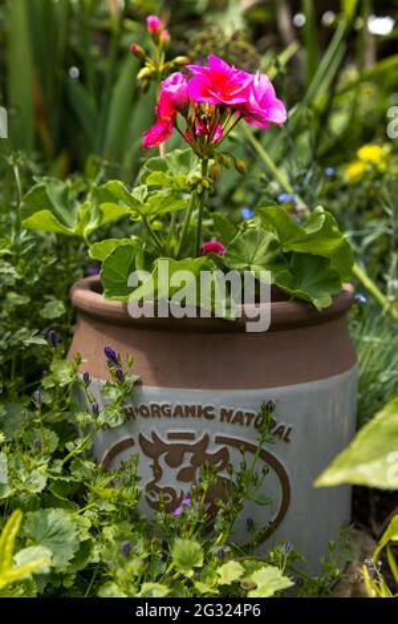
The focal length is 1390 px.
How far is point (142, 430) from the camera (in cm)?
95.2
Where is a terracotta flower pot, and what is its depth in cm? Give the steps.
Location: (228, 404)
Edges: (77, 324), (348, 489)
Apparent size = √((348 − 77)² + (489 − 324)²) = 317 px
Physical size ≈ 21.7 cm
Distance from the camera = focal length × physical size ÷ apparent size = 1390 × 21.7 ÷ 317 = 95.2 cm
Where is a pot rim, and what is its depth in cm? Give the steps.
Location: (277, 312)
Edges: (73, 304), (341, 315)
Apparent size = √((341 − 73)² + (315 − 304)²) = 268 px
Physical size ≈ 18.4 cm
Distance from the camera = focal length × physical size ÷ apparent size = 1390 × 18.4 ÷ 268 = 95.4 cm
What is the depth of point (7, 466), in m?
0.89
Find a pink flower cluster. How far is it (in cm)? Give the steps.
Location: (214, 104)
Edges: (157, 113), (275, 93)
Apparent size = √((275 − 157)² + (113 − 93)²) = 120 px
Physical size ≈ 7.9 cm
Distance from the camera = focal length × physical size ÷ apparent size = 1390 × 7.9 ÷ 120 = 91.5 cm
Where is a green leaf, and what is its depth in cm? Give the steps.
Location: (66, 209)
Edges: (21, 206), (126, 213)
Apparent size = √((126 − 21)² + (213 − 206)²) = 105 px
Physical size ≈ 7.8 cm
Distance from the camera = focal length × physical size ÷ apparent size = 1390 × 7.8 ÷ 105 = 103.3 cm
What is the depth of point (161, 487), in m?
0.96
